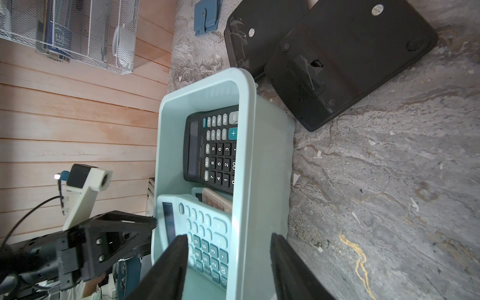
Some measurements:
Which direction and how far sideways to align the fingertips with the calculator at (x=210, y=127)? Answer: 3.6cm left to line up with the calculator at (x=210, y=127).
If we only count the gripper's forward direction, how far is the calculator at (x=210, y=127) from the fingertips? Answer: I'd say 20.6cm.
